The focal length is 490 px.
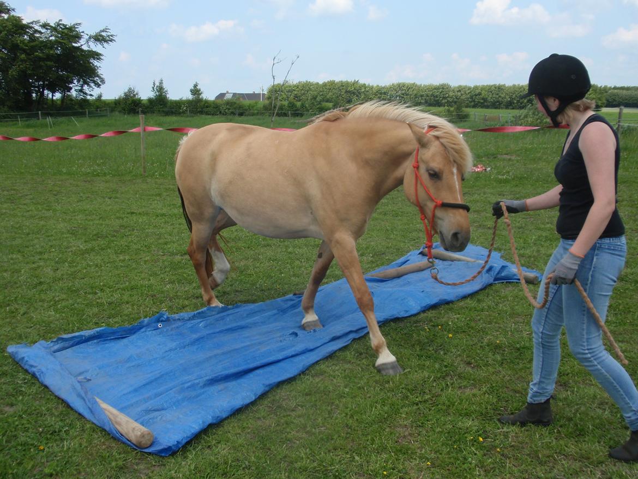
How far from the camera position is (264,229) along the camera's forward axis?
4395 mm

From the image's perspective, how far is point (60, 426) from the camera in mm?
3029

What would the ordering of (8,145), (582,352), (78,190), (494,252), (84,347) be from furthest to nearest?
(8,145) → (78,190) → (494,252) → (84,347) → (582,352)

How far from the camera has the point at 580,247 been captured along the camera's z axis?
2318 mm

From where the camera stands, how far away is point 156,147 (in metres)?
17.9

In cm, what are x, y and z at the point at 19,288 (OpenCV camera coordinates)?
(-323, 53, 525)

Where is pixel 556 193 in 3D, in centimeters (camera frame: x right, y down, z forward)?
(142, -27, 291)

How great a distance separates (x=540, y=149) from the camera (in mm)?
14258

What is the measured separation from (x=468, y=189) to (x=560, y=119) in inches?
334

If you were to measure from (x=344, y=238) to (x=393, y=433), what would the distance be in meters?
1.51

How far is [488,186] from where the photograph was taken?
10.9 meters

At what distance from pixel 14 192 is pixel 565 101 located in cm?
1118

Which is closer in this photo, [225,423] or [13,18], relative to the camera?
[225,423]

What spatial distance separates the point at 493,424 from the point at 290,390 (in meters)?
1.36

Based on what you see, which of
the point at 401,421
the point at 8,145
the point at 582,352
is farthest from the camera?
the point at 8,145

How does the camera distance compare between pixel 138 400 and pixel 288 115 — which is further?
pixel 288 115

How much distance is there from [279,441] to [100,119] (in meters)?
28.9

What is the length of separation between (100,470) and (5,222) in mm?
6807

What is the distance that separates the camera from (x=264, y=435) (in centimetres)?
296

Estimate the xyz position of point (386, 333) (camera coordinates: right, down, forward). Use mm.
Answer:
(599, 832, 4328)

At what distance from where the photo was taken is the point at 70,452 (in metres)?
2.81

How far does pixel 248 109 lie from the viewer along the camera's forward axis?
30.7 metres
